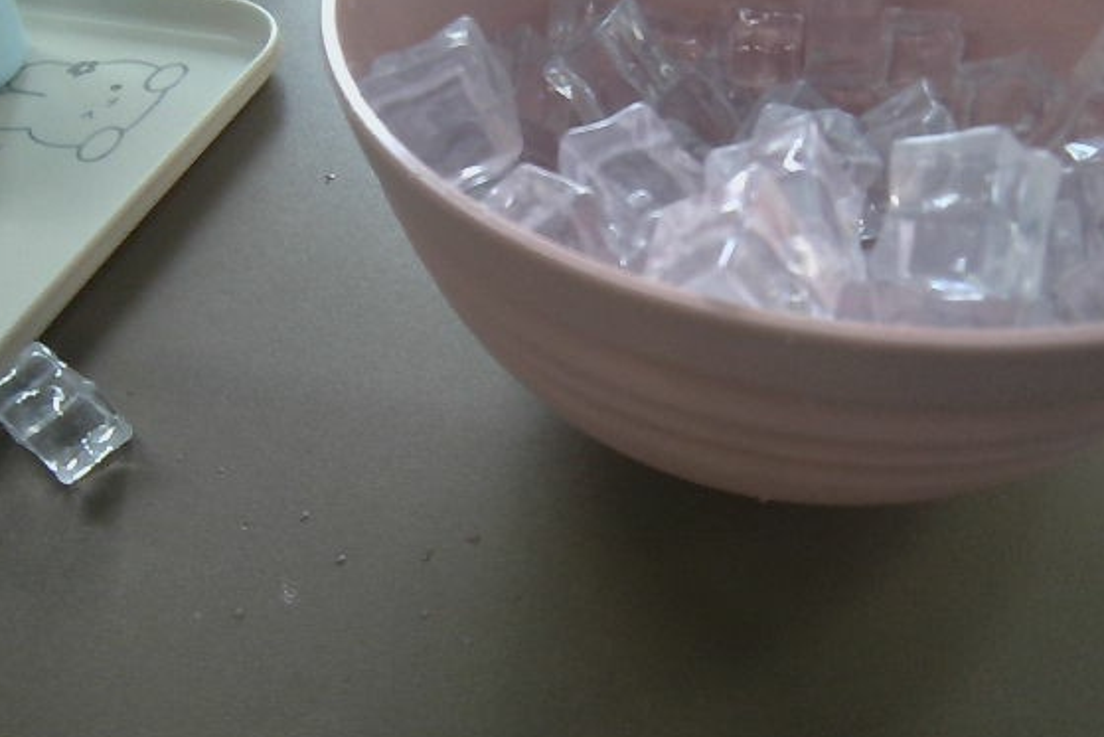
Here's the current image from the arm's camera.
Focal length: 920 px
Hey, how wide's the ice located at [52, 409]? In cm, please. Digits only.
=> 2.2
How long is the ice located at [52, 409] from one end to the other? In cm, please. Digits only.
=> 3.0
